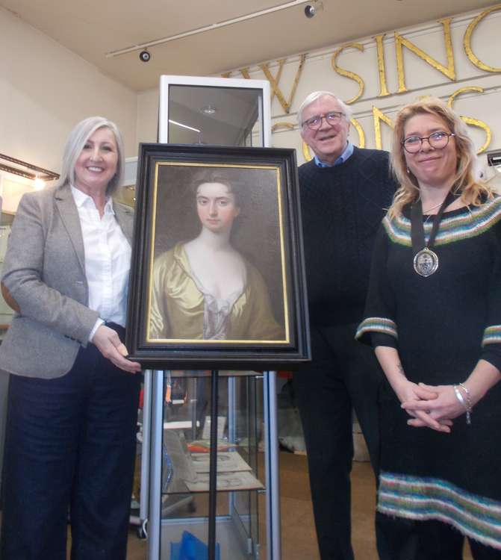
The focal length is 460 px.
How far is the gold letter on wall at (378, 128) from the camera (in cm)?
401.6
